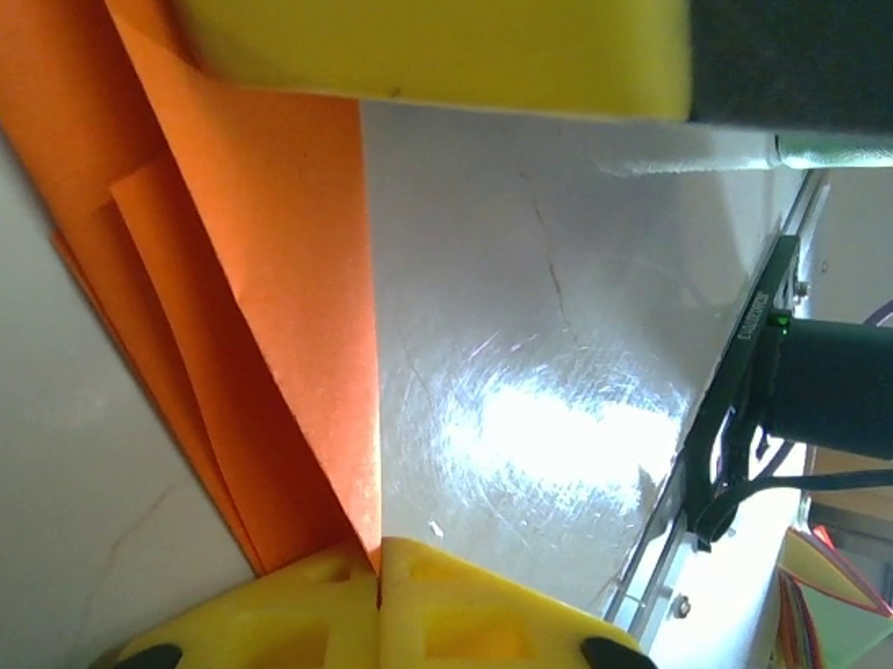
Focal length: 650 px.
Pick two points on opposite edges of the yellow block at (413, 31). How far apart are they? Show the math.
True size ≈ 4.0 cm
Opposite edges: (188, 31), (687, 31)
Size in the image = 687 - 188 = 499 px
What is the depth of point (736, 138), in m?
0.26
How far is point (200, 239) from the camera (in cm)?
6.5
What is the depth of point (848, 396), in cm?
28.3
